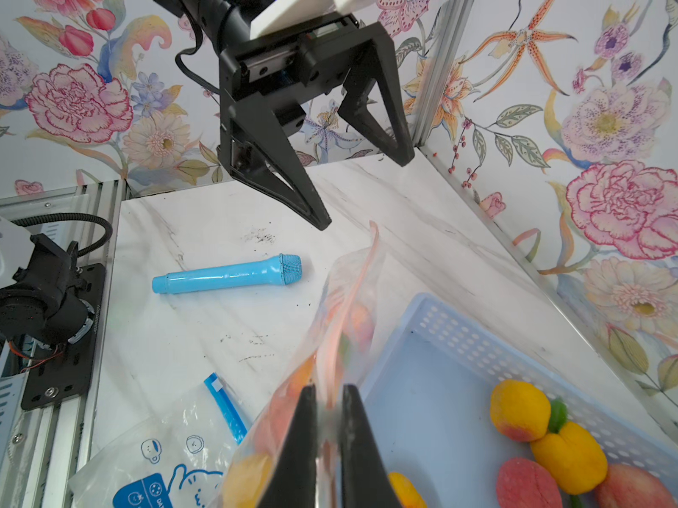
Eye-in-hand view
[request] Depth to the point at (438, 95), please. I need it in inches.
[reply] That's 27.1 in.
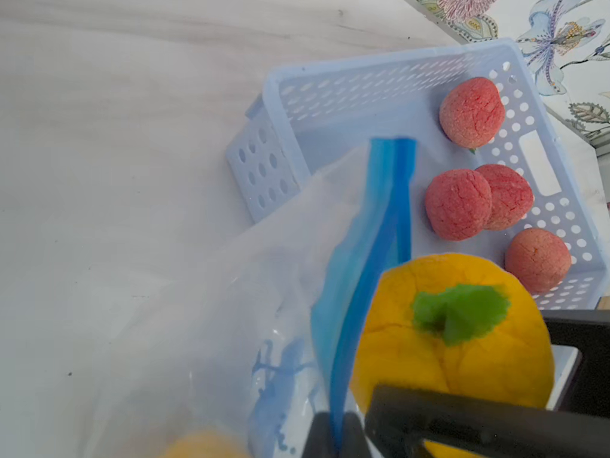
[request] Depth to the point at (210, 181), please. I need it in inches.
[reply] That's 10.3 in.
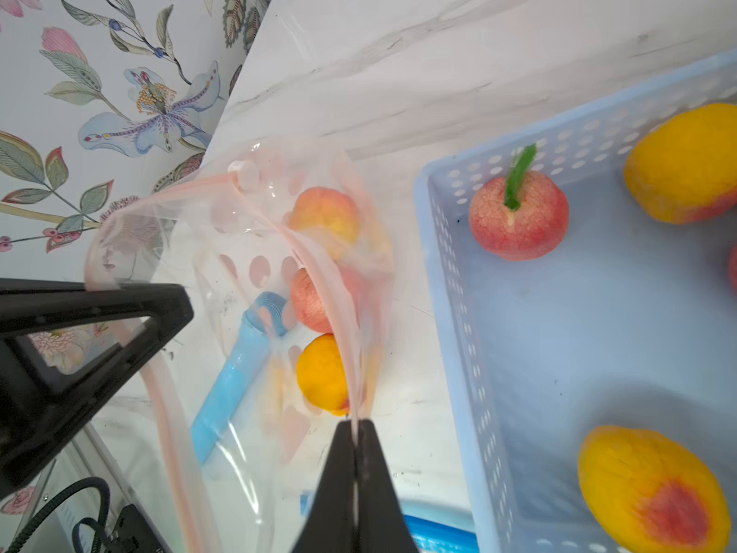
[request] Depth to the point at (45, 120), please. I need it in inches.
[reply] That's 14.4 in.
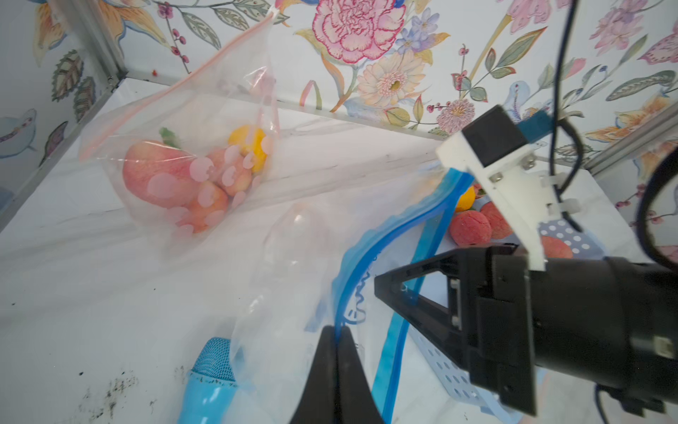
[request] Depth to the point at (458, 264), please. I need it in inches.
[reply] That's 5.4 in.
